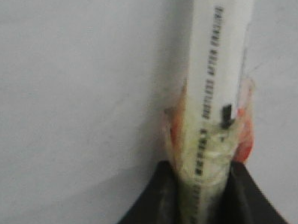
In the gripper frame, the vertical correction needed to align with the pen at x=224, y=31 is five centimetres up.
